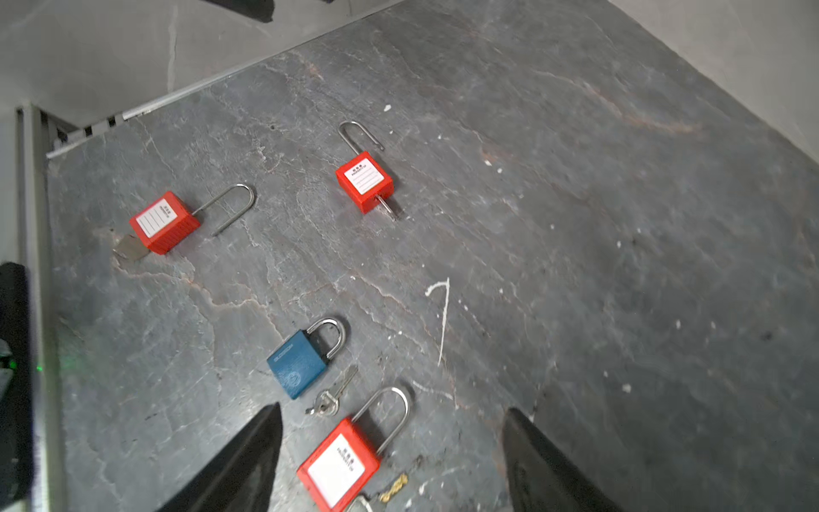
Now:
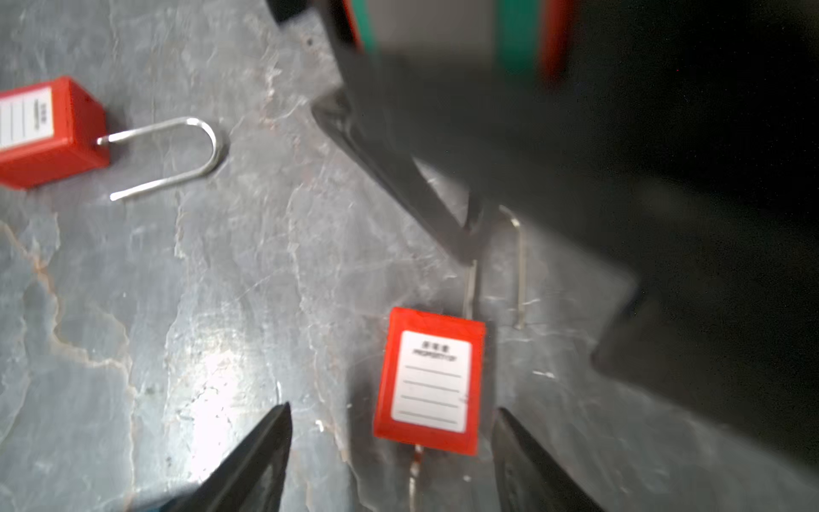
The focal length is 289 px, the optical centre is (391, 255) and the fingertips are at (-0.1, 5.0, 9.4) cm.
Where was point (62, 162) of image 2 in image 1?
[182, 228]
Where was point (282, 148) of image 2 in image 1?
[282, 179]
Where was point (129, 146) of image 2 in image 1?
[205, 212]
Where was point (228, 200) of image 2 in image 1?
[267, 212]
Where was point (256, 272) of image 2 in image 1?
[295, 234]
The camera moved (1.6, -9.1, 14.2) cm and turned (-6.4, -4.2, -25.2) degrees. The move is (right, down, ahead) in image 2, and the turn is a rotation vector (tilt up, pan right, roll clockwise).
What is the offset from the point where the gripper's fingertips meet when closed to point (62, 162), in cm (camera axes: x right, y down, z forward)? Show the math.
Match in image 1: (182, 228)
Lens distortion: small
Corrected for the turn = (182, 228) rotated by (6.4, 4.2, 25.2) degrees = (243, 116)
Parallax in x = 243 - 62 = 181 px
Pixels from centre = 243 - 391 = -148 px
Depth = (focal length * move right - pixels from centre * move ahead) / parallax = (289 * 1.6 - (-148) * 14.2) / 181 = (462.4 - (-2101.6)) / 181 = 2564 / 181 = 14.2 cm
Right of the camera ~ -16.2 cm
Down from the camera ~ -4.3 cm
Offset = (right, down, depth) - fingertips = (-16.2, -4.3, 14.2) - (-0.1, 5.0, 9.4) = (-16.1, -9.3, 4.8) cm
Would closing now pinch that exact spot? no
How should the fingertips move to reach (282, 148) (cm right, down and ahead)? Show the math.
Match in image 1: (282, 179)
Lens distortion: small
Corrected for the turn = (282, 179) rotated by (6.4, 4.2, 25.2) degrees = (351, 110)
Parallax in x = 351 - 282 = 69 px
Pixels from centre = 351 - 391 = -40 px
Depth = (focal length * move right - pixels from centre * move ahead) / parallax = (289 * 1.6 - (-40) * 14.2) / 69 = (462.4 - (-568)) / 69 = 1030.4 / 69 = 14.9 cm
Right of the camera ~ -5.6 cm
Down from the camera ~ -5.1 cm
Offset = (right, down, depth) - fingertips = (-5.6, -5.1, 14.9) - (-0.1, 5.0, 9.4) = (-5.5, -10.1, 5.5) cm
Would closing now pinch that exact spot? no
